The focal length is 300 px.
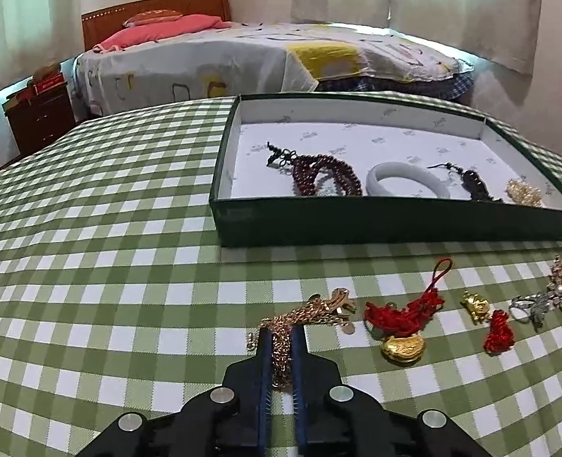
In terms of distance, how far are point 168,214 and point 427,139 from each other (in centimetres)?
29.4

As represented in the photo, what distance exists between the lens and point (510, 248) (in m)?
0.18

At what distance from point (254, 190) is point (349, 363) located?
0.14 metres

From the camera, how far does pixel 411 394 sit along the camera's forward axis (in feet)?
0.36

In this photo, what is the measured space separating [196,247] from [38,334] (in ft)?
0.38

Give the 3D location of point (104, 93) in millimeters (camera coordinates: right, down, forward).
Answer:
(-927, -744, 1269)

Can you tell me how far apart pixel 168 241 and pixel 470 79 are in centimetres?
187.5

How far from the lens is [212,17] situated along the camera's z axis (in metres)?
1.84

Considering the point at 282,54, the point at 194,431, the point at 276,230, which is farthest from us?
the point at 282,54

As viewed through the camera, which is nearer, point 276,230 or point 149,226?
point 276,230

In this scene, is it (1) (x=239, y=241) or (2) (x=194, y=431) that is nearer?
(2) (x=194, y=431)

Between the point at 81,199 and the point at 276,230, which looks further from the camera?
the point at 81,199

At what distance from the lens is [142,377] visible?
0.12 m

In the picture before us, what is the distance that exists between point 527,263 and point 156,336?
0.836ft

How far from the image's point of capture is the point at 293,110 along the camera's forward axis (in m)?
0.33

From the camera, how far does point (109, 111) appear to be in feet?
4.26

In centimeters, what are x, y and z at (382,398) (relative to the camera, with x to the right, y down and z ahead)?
(4.4, 7.2, 10.9)

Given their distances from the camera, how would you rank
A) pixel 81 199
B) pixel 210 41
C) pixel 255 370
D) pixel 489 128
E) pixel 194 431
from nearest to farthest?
pixel 194 431, pixel 255 370, pixel 81 199, pixel 489 128, pixel 210 41

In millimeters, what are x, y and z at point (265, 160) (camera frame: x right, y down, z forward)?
(-13, -60, 260)

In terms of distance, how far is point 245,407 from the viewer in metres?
0.07

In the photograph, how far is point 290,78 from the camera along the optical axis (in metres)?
0.53

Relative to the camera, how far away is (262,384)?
0.270ft
